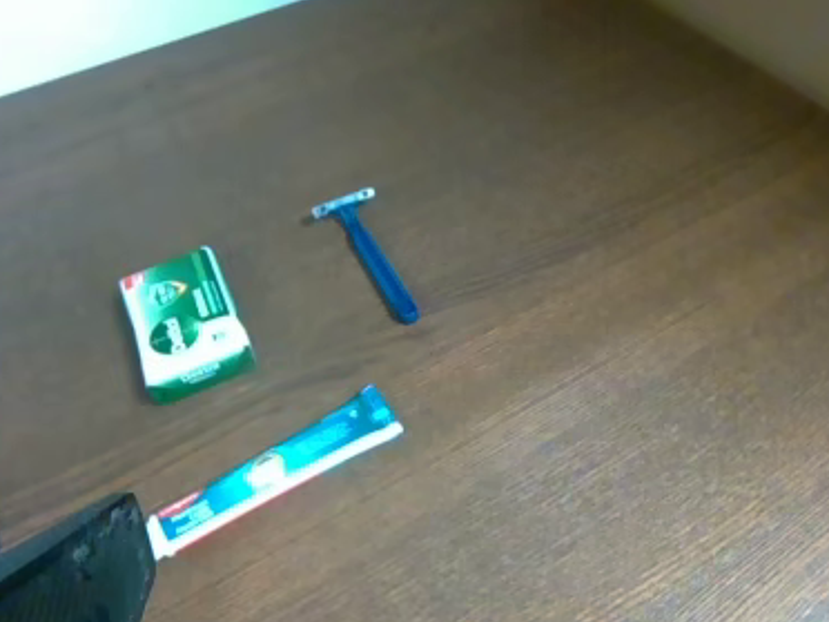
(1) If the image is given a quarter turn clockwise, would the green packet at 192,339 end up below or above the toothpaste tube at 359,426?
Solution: above
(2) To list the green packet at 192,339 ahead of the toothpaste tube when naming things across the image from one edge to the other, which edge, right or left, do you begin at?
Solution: left
